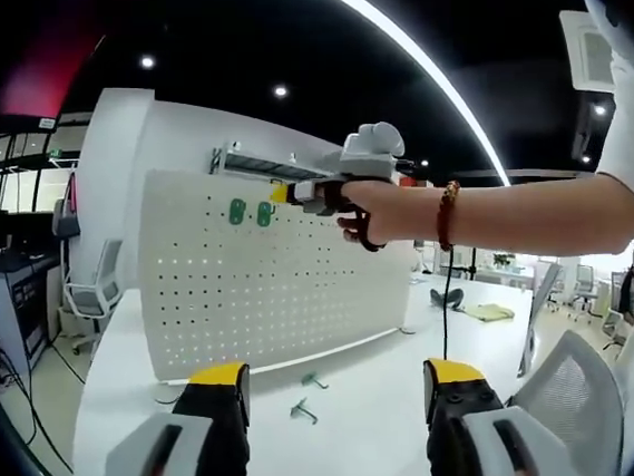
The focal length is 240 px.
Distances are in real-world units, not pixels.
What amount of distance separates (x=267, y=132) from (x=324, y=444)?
10.996ft

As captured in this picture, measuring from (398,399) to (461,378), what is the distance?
0.361 metres

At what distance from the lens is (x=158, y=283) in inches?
12.24

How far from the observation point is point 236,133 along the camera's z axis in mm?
2727

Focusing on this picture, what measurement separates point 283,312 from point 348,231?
23.6 cm

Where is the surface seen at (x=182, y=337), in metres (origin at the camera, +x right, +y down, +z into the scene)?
(-0.236, 0.165, 0.332)

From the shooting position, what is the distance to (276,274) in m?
0.439

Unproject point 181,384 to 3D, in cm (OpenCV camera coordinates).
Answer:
(-25.9, 26.2, 32.0)

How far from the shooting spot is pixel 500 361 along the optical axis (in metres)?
0.408

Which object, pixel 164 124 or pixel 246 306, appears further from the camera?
pixel 164 124

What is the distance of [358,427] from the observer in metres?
0.268

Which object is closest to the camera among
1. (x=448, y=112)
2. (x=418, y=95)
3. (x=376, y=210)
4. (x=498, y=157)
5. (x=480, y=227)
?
(x=480, y=227)

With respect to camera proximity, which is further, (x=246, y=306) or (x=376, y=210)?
(x=246, y=306)

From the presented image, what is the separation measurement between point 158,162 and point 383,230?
2.820m

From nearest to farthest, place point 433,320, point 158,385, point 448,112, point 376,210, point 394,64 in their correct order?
1. point 376,210
2. point 158,385
3. point 433,320
4. point 394,64
5. point 448,112

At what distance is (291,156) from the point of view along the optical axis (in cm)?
259.6

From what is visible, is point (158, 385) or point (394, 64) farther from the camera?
point (394, 64)

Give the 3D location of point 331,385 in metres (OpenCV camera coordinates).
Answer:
(0.024, 0.283, 0.390)

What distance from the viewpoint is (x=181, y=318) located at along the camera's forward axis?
333mm

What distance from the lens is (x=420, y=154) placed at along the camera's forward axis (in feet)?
14.104

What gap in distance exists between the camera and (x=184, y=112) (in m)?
2.267

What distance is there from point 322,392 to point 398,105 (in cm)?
349.3

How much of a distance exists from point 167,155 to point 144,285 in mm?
2620
